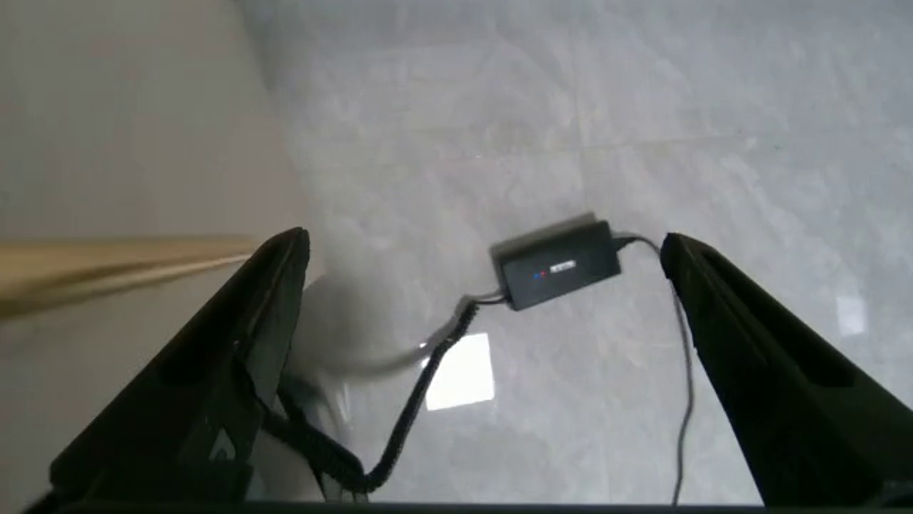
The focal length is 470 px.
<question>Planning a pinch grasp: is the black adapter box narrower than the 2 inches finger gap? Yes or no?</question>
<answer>No.</answer>
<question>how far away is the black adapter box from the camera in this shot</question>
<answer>30.8 inches.</answer>
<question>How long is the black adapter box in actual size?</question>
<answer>7.9 inches.</answer>
